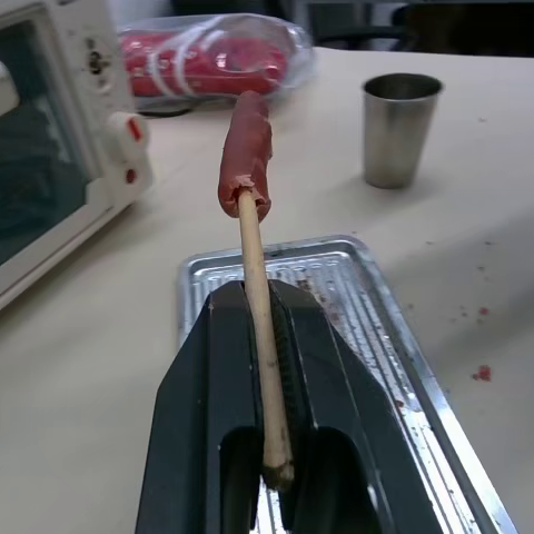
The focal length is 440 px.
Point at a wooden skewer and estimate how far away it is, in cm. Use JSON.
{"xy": [279, 472], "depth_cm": 6.3}
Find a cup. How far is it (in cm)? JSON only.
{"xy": [385, 100], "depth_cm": 33.8}
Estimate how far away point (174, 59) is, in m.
0.526
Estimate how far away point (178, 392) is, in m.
0.065
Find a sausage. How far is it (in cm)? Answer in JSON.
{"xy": [247, 155], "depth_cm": 13.1}
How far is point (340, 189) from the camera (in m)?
0.398
